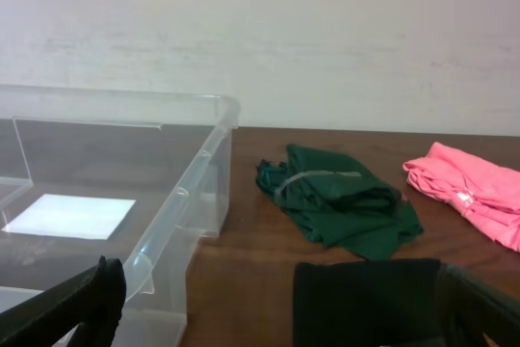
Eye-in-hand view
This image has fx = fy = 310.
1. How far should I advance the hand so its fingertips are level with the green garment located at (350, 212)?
0.229 m
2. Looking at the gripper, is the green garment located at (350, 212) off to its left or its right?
Right
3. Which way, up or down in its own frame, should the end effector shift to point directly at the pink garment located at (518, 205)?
Down
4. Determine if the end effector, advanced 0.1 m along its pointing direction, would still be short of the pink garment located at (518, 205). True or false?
True
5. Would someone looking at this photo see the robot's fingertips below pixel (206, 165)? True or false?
True
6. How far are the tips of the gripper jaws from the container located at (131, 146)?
0.343 m
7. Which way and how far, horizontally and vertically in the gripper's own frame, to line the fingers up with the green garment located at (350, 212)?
Right by 0.078 m / down by 0.116 m
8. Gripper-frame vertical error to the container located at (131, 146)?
Down by 0.057 m
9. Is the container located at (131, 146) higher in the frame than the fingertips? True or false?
True
